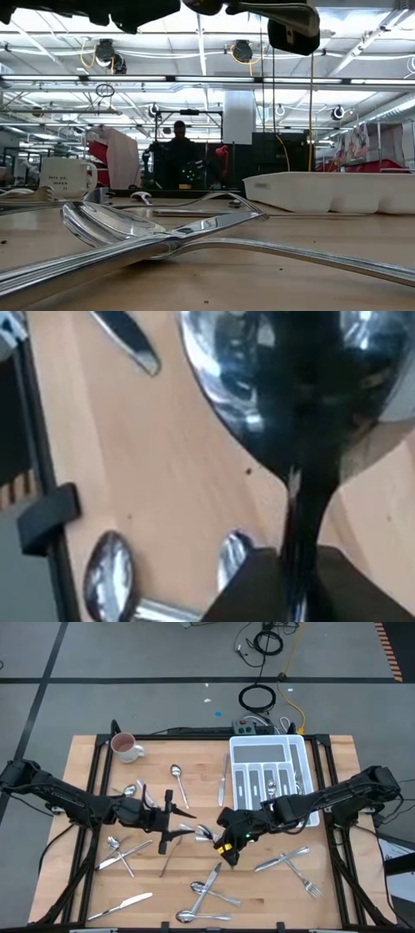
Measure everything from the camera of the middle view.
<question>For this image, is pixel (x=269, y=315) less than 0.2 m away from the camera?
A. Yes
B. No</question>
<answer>A</answer>
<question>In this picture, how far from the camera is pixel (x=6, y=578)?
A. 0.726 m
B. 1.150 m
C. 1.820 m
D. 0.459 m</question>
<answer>C</answer>
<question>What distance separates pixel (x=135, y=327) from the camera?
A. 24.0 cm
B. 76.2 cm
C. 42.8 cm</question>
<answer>C</answer>
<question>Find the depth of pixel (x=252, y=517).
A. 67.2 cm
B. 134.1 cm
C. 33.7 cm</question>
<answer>C</answer>
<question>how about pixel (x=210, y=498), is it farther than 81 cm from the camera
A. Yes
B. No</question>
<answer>B</answer>
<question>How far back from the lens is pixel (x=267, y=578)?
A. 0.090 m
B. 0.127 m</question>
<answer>A</answer>
